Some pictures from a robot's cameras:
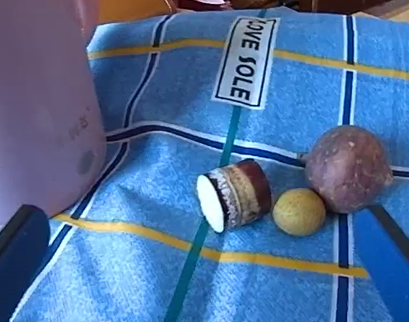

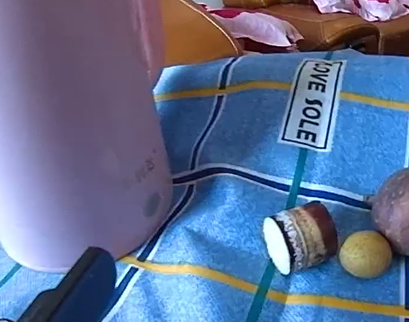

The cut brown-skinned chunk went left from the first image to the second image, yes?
no

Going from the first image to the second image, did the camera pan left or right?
left

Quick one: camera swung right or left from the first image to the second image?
left

